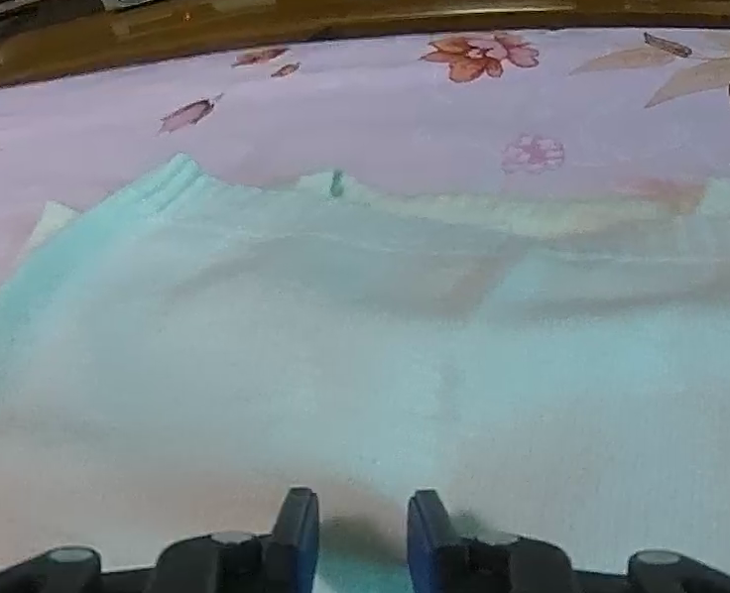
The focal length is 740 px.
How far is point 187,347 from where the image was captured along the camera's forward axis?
24.2 cm

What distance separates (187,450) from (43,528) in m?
0.050

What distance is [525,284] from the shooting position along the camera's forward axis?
23.4 cm

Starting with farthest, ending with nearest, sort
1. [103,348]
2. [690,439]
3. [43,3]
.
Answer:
[43,3]
[103,348]
[690,439]

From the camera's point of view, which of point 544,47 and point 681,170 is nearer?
point 681,170

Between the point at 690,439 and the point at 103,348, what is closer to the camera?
the point at 690,439

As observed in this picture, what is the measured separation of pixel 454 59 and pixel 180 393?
0.254 m

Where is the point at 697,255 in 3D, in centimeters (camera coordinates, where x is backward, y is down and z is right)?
(-22.6, -1.5, 11.0)

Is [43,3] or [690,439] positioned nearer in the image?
[690,439]

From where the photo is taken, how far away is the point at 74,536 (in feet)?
0.621

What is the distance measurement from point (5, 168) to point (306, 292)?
0.884 feet

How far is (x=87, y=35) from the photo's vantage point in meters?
0.968

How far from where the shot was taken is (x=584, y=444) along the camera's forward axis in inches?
7.13

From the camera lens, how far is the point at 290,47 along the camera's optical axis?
1.511 ft

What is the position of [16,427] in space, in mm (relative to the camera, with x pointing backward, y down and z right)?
(-228, 43, -118)

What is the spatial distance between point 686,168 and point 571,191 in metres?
0.051

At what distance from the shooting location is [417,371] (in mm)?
213

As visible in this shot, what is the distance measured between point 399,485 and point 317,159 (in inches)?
7.49

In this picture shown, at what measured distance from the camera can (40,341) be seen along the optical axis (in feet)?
0.857

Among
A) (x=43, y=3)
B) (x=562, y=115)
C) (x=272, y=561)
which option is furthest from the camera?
(x=43, y=3)

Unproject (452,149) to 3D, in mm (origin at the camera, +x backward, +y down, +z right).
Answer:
(-319, -65, 38)

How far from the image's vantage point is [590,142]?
0.302m

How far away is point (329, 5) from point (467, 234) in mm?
599
